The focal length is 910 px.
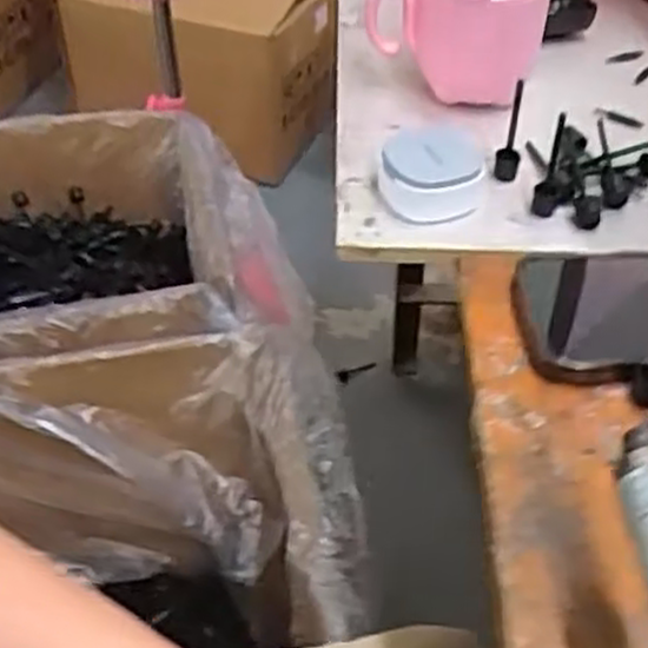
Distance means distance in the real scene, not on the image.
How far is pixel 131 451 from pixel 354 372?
57.6 centimetres

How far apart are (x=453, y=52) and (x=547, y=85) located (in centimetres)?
6.6

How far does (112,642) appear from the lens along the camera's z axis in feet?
1.263

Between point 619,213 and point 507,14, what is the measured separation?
0.135 meters

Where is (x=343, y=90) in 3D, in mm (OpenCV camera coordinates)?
(13, -152, 588)

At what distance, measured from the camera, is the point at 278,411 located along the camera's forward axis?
761mm

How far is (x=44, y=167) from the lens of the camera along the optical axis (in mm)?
1086

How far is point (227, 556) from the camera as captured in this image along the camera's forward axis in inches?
32.70

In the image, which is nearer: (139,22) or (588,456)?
(588,456)

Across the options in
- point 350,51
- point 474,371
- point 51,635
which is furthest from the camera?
point 350,51

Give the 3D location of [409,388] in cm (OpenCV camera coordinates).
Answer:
(12.8, 9.4, 134.2)

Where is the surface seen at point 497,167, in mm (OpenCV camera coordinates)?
(101, -91, 518)

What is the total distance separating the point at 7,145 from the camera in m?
1.071

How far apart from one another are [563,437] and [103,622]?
8.05 inches

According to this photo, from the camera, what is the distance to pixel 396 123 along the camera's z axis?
1.835ft

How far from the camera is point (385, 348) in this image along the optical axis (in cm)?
141.1

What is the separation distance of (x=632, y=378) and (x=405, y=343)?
3.160ft

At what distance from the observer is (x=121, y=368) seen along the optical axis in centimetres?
79.2

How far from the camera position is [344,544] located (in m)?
0.642

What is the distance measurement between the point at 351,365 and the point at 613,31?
32.10 inches

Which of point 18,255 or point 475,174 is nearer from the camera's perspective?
point 475,174

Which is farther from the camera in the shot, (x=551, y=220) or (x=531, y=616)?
(x=551, y=220)

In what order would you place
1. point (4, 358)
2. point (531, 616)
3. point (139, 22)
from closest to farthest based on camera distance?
point (531, 616), point (4, 358), point (139, 22)
